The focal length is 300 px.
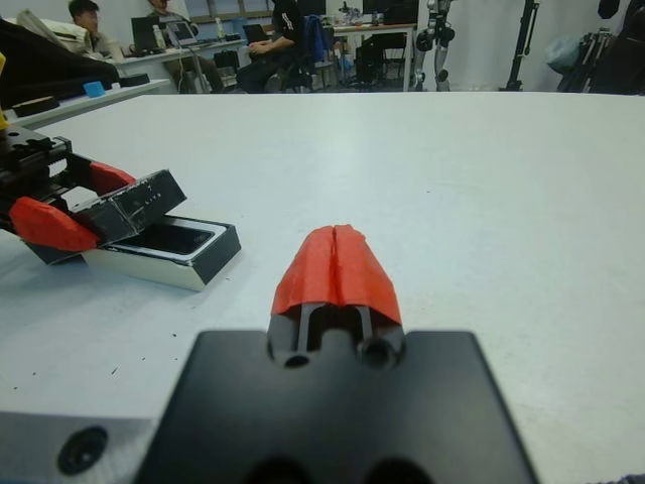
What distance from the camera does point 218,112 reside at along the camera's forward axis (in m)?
0.57

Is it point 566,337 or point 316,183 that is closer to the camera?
point 566,337

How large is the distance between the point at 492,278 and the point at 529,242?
0.167ft

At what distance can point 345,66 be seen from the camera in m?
2.85

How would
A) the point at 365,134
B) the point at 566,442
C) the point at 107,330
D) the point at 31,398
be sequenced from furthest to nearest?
the point at 365,134 → the point at 107,330 → the point at 31,398 → the point at 566,442

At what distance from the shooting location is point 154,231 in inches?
8.47

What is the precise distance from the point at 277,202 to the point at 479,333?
0.20m

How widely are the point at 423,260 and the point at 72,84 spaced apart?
1.15m

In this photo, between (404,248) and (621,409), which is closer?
(621,409)

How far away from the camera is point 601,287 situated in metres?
0.17

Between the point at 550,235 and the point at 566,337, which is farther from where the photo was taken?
the point at 550,235

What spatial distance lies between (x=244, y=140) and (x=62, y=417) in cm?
38.0

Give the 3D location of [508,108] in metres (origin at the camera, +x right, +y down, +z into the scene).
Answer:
(0.268, -0.233, 0.455)

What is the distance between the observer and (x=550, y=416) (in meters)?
0.12

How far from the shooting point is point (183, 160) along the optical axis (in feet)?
1.25

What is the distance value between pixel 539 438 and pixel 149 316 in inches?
7.89

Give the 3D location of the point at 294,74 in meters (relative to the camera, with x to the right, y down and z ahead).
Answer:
(-0.260, -1.298, 2.081)

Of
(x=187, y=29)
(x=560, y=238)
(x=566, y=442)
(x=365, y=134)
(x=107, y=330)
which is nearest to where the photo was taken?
(x=566, y=442)

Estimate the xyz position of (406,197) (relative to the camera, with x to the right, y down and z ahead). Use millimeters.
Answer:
(66, -57, 265)

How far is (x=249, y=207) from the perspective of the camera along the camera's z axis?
27.5cm

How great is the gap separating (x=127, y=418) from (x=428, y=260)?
0.590 ft

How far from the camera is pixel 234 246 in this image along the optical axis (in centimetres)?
21.7

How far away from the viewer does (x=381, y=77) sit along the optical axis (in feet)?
9.24
